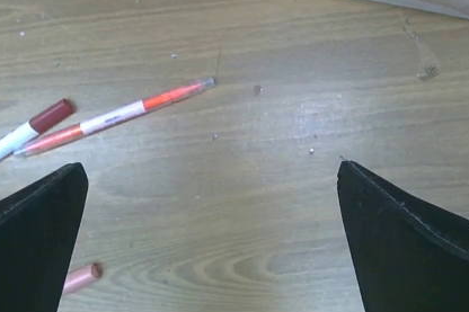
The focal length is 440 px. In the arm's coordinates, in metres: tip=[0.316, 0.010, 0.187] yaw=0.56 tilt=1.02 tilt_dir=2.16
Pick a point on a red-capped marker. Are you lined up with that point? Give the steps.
Red-capped marker: pixel (47, 118)
Where the gripper would land if lowered vertically: (232, 178)
Gap right in the image ~ -0.135 m
Gap up in the image ~ 0.044 m
Image right, in the arm's axes = (cos(yaw), sin(yaw)) = (cos(0.56), sin(0.56)) = (0.847, 0.531)
Image up, in the arm's axes = (-sin(yaw), cos(yaw)) = (-0.531, 0.847)
Move = gap right * image right + gap up * image up = -0.135 * (0.847, 0.531) + 0.044 * (-0.531, 0.847) = (-0.138, -0.034) m
Goal = tip + move = (0.316, 0.010) + (-0.138, -0.034) = (0.178, -0.024) m
Distance to move = sqrt((-0.138)**2 + (-0.034)**2) = 0.142 m
Lined up (within 0.02 m)? 0.142 >= 0.02, so no
